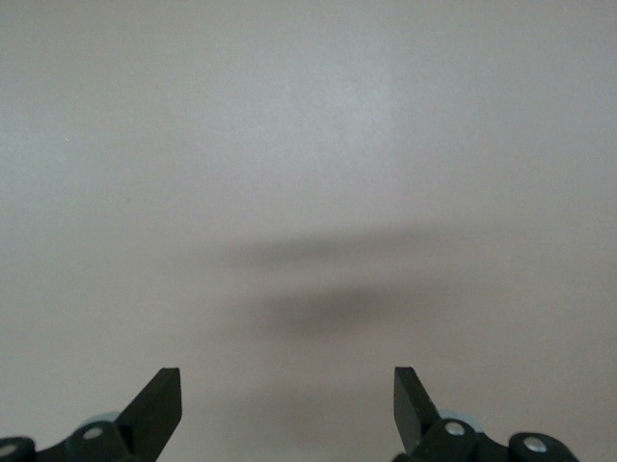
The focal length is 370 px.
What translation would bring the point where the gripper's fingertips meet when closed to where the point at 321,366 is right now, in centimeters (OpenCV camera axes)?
(2.3, 10.2, 30.2)

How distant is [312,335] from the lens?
460mm

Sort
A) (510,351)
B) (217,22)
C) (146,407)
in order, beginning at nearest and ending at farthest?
(146,407)
(217,22)
(510,351)

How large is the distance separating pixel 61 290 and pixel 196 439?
26.2 cm

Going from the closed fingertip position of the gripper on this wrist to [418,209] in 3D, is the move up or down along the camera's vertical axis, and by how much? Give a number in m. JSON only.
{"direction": "up", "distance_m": 0.092}

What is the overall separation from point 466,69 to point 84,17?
0.43 metres

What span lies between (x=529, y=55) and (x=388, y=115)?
161mm

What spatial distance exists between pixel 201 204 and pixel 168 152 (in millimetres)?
71

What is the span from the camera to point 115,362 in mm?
482

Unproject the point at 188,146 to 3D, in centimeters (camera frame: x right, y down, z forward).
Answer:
(-14.3, -10.3, 43.4)

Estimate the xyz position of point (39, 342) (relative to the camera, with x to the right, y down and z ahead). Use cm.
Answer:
(-35.6, 14.0, 48.4)

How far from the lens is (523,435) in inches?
3.92

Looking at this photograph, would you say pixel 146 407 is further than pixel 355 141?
No

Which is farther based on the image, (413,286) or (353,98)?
(413,286)

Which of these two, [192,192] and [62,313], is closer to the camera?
[192,192]

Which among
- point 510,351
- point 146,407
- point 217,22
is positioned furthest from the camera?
point 510,351

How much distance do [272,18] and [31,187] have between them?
0.35 metres

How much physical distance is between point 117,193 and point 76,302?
15.3cm

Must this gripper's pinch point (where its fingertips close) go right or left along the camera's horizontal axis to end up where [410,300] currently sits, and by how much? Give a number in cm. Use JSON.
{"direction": "right", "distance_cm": 12.8}

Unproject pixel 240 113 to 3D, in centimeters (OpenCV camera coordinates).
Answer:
(-8.1, -13.9, 42.4)

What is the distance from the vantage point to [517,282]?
17.15 inches

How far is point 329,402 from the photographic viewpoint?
47.3 cm

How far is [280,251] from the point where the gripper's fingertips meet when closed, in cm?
28.7

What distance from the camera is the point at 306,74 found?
414mm

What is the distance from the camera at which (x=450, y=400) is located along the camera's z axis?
0.46 m

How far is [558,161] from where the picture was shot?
41.2cm

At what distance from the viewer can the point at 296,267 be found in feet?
1.47
